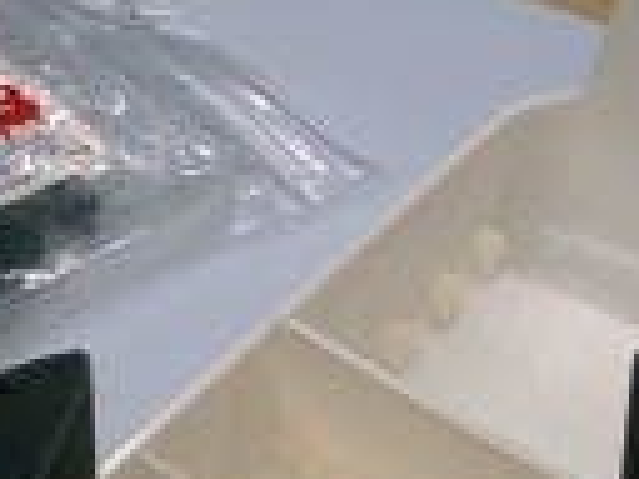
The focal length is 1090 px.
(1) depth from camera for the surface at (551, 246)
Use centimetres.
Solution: 35.2
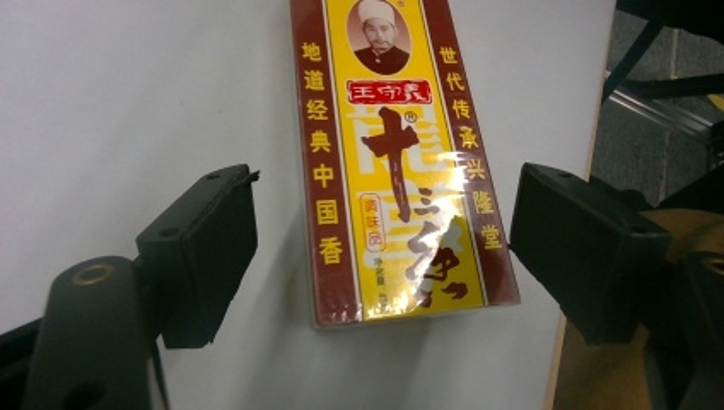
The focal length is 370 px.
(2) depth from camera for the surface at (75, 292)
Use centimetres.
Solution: 6.1
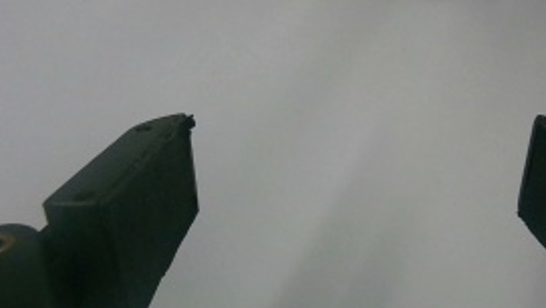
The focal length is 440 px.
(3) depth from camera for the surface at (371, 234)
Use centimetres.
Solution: 19.7
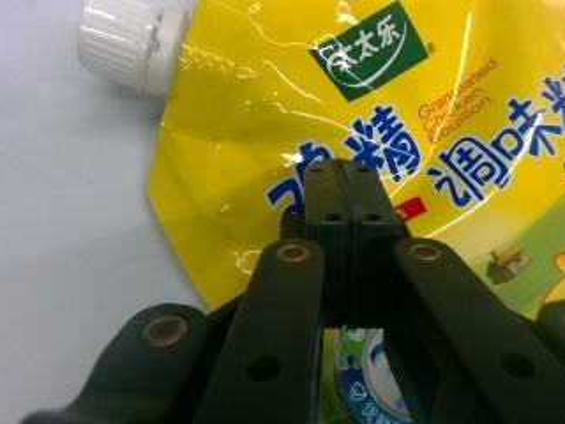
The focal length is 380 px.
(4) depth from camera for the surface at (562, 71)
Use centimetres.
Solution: 10.0
